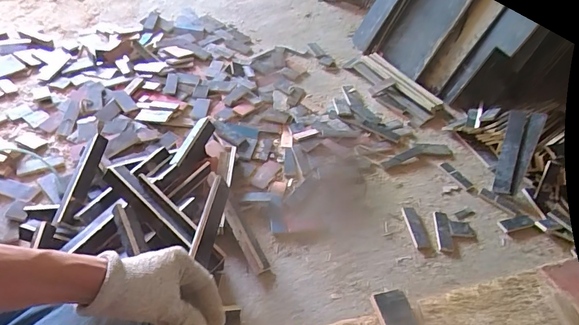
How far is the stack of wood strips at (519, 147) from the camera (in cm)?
163.5
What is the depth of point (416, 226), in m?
1.462
